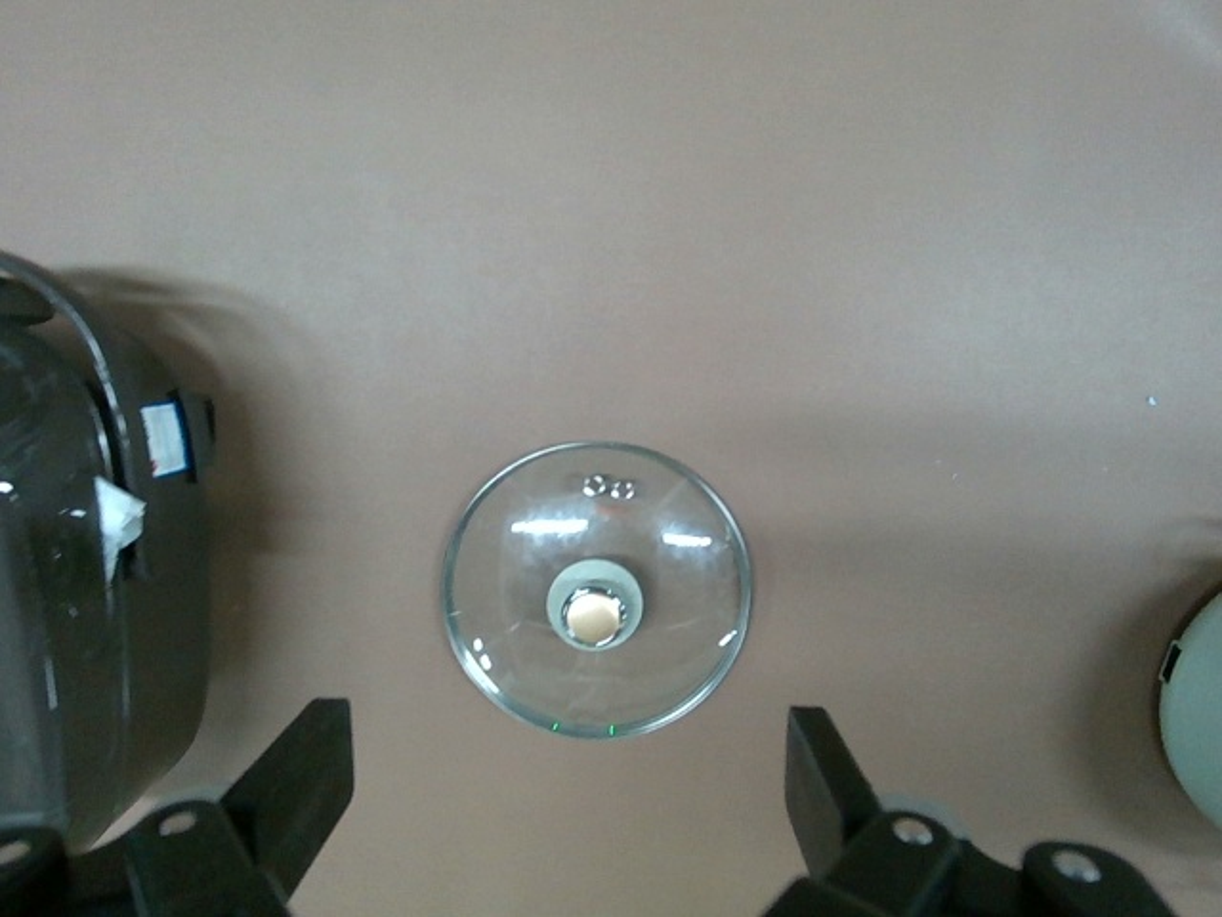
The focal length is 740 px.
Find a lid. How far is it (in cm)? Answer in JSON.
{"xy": [596, 591], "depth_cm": 53.0}
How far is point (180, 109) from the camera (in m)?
0.527
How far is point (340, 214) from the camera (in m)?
0.539
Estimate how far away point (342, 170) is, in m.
0.535
